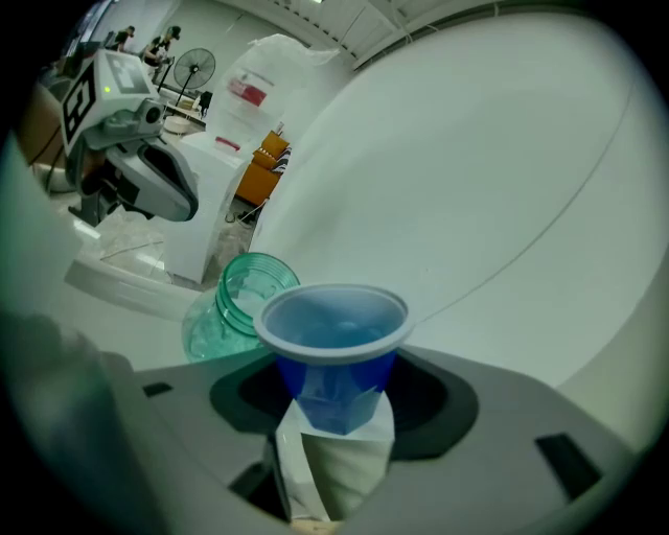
- the spot at (444, 300) ↔ the jar at (235, 309) distance: 16.4 cm
- the spot at (352, 176) to the jar at (235, 309) depth separation: 21.7 cm
- the spot at (448, 161) depth (from camera): 15.1 cm
- the spot at (267, 359) distance from lens: 6.4 cm
- the spot at (310, 118) z-depth: 245.6 cm
- farther item, the spot at (315, 148) vs the spot at (444, 300): the spot at (315, 148)
- camera range to the spot at (305, 161): 81.5 cm
